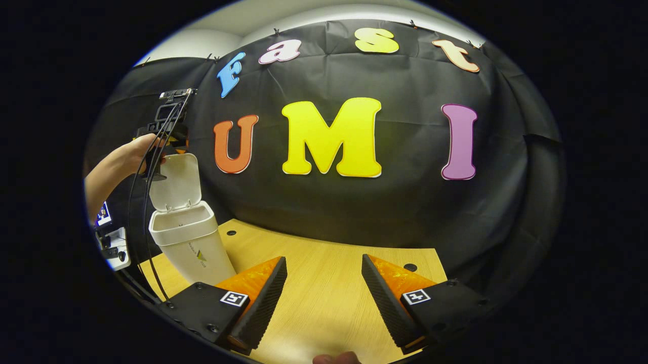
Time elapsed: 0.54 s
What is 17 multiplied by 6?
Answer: 17 multiplied by 6 is 102.
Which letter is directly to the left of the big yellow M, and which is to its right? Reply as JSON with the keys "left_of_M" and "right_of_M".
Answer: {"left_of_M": "U", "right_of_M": "I"}
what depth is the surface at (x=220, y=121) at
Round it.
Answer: 64 centimetres
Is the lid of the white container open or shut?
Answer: The lid is open.
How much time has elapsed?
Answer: 0.54 s
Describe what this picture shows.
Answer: A fisheye view past two orange and black gripper fingers shows a wooden table, a white container, a person's arm at the left, and colorful letters spelling "Fast UMI" on a black cloth backdrop.
